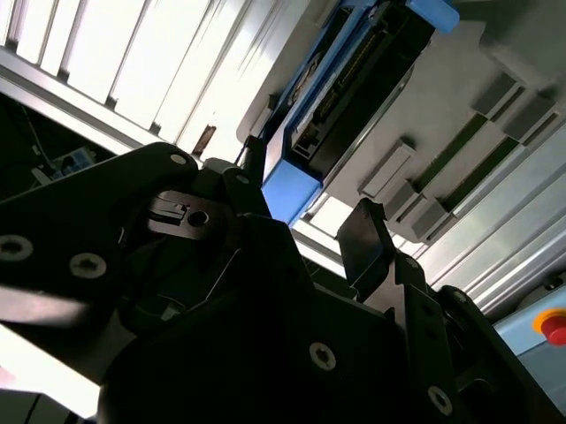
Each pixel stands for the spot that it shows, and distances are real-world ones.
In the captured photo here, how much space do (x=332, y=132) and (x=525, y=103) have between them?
0.728ft

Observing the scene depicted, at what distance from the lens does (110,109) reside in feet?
0.952

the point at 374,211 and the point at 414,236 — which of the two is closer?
the point at 374,211

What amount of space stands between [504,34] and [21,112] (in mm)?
1357

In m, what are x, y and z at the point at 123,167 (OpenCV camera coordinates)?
(-0.041, -0.011, 0.089)

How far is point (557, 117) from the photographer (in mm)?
257

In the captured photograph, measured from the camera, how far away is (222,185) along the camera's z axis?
10.8 cm

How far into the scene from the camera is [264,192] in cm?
14.7

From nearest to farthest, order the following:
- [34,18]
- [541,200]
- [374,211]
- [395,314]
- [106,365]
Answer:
[106,365]
[395,314]
[374,211]
[34,18]
[541,200]

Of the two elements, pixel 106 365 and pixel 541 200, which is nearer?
pixel 106 365

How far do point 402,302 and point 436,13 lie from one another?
88 millimetres

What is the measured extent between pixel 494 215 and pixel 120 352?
359mm

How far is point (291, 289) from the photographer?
75 mm

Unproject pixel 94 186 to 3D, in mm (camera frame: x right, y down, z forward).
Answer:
(-43, -5, 79)

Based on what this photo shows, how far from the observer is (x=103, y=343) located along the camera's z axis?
0.061 m

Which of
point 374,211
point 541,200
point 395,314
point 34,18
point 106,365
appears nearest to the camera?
point 106,365

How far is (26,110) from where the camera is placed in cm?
109.8

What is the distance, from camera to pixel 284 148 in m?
0.146

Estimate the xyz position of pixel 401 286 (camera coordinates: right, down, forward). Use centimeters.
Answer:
(3.4, 2.2, 9.9)

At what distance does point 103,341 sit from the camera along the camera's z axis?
61 mm

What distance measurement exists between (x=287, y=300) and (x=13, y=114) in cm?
138.4

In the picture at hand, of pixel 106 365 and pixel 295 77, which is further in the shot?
pixel 295 77

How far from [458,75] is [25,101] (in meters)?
0.347
